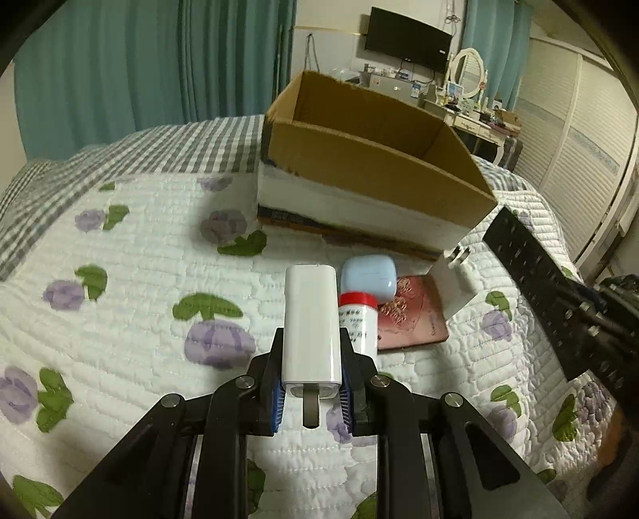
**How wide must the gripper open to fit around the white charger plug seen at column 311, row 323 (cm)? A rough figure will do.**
2

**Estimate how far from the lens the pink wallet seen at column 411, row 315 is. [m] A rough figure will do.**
0.19

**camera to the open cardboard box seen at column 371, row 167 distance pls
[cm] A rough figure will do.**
17

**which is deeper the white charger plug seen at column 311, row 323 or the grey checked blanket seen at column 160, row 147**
grey checked blanket

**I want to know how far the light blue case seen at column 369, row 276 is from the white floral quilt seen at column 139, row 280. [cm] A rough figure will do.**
20

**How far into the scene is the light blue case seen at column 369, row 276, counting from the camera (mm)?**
203

